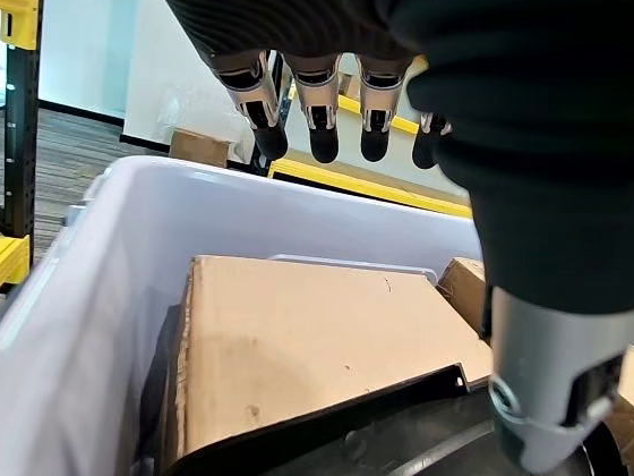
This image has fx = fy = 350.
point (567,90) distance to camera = 0.044 meters.
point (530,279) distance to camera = 0.057 meters.
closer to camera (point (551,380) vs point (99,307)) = Point (551,380).
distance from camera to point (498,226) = 0.057 meters.
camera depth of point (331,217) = 0.333 meters.
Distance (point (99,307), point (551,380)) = 0.173 meters.
